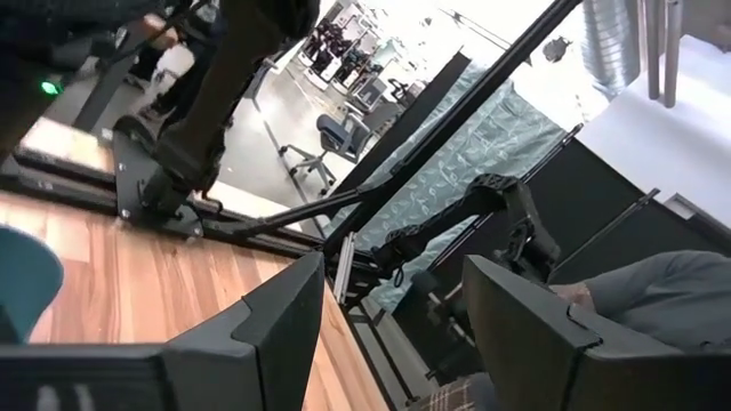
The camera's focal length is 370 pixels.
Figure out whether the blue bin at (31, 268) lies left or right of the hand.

Hmm, left.

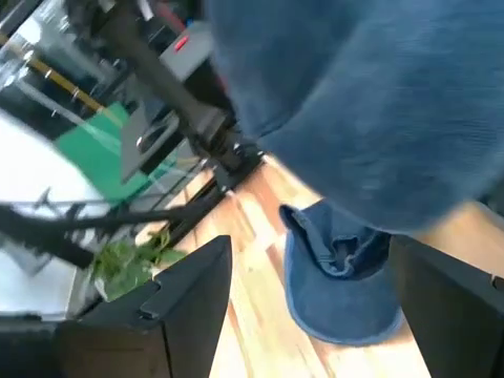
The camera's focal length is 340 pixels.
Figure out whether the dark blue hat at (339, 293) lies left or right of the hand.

Hmm, right.

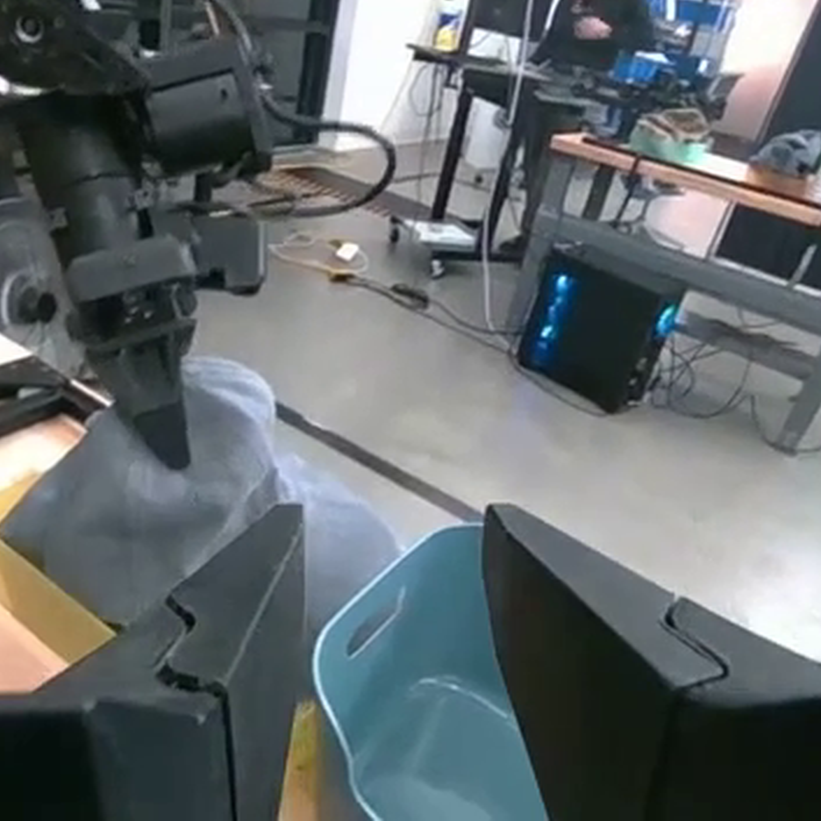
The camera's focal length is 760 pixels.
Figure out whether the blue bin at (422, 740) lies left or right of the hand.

Hmm, right.

